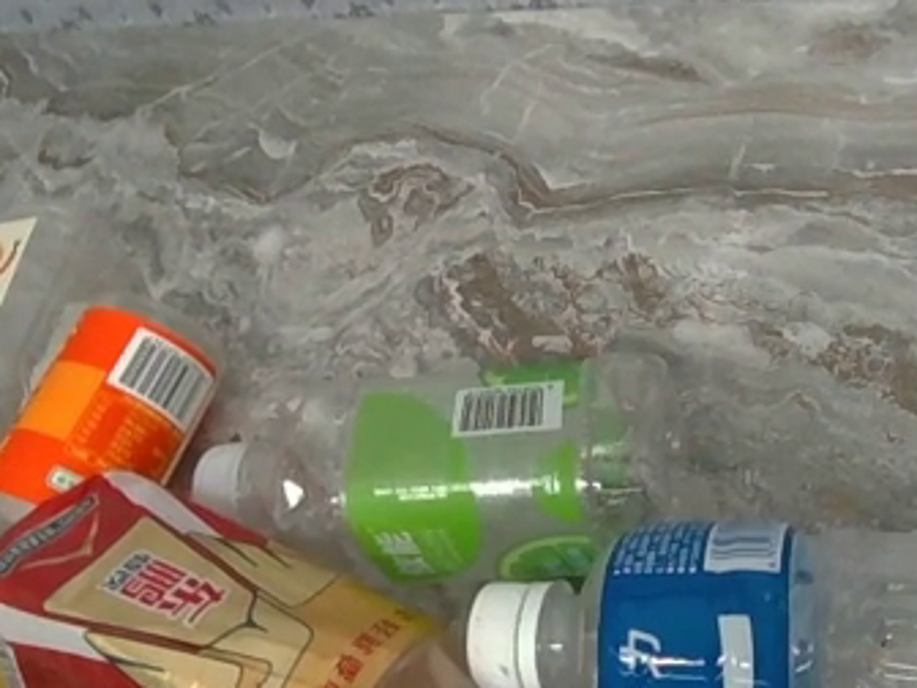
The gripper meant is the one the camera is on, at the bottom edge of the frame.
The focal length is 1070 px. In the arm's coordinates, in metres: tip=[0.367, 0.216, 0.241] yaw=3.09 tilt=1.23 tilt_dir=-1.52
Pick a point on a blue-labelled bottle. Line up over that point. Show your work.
Blue-labelled bottle: pixel (770, 659)
Where the gripper would land: below the image
Error right in the image ≈ 0.011 m
Error up in the image ≈ 0.070 m
Image right, in the arm's axes = (cos(yaw), sin(yaw)) = (cos(3.09), sin(3.09)) = (-0.999, 0.052)
Image up, in the arm's axes = (-sin(yaw), cos(yaw)) = (-0.052, -0.999)
Move = error right * image right + error up * image up = 0.011 * (-0.999, 0.052) + 0.070 * (-0.052, -0.999) = (-0.015, -0.069) m
New position = tip + move = (0.367, 0.216) + (-0.015, -0.069) = (0.352, 0.147) m
Length of the move = sqrt((-0.015)^2 + (-0.069)^2) = 0.071 m
Lined up already (within 0.02 m)? 0.071 >= 0.02, so no
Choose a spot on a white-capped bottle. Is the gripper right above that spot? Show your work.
White-capped bottle: pixel (473, 476)
Where the gripper would land: below the image
Error right in the image ≈ -0.063 m
Error up in the image ≈ 0.136 m
Image right, in the arm's axes = (cos(yaw), sin(yaw)) = (cos(3.09), sin(3.09)) = (-0.999, 0.052)
Image up, in the arm's axes = (-sin(yaw), cos(yaw)) = (-0.052, -0.999)
Move = error right * image right + error up * image up = -0.063 * (-0.999, 0.052) + 0.136 * (-0.052, -0.999) = (0.056, -0.139) m
New position = tip + move = (0.367, 0.216) + (0.056, -0.139) = (0.423, 0.077) m
Length of the move = sqrt(0.056^2 + (-0.139)^2) = 0.150 m
Lined up (within 0.02 m)? 0.150 >= 0.02, so no
